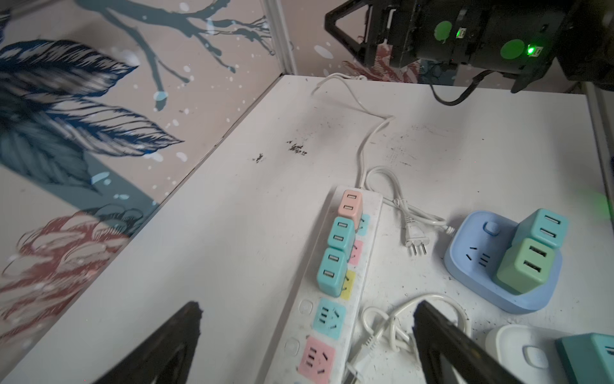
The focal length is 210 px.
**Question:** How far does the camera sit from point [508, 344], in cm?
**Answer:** 21.3

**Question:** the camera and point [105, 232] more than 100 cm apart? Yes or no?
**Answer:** no

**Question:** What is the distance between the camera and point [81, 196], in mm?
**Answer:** 400

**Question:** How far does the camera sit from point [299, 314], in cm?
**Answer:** 27.0

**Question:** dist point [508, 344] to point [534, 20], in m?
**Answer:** 0.274

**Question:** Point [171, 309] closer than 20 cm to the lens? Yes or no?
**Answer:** no

